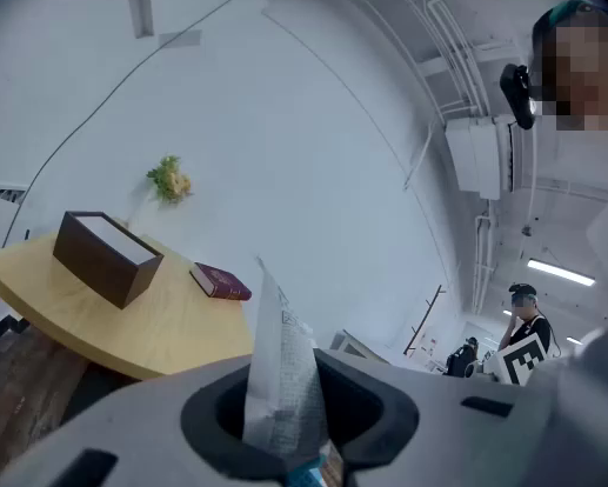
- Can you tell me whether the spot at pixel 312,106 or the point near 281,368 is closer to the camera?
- Out of the spot at pixel 312,106 and the point near 281,368, closest to the camera is the point near 281,368.
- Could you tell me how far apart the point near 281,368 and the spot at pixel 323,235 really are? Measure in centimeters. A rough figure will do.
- The point near 281,368 and the spot at pixel 323,235 are 100 cm apart.
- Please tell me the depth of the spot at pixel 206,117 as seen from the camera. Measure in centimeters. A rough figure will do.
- The camera is separated from the spot at pixel 206,117 by 64 cm.
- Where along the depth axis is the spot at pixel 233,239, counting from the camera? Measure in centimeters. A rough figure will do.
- As far as I can tell, the spot at pixel 233,239 is 79 cm from the camera.
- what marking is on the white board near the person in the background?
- a bold black and white square marker pattern
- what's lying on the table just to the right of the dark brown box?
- it's a book.
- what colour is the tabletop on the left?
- it's a light yellowish wood colour.
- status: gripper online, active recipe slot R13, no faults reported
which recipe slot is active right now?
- R13
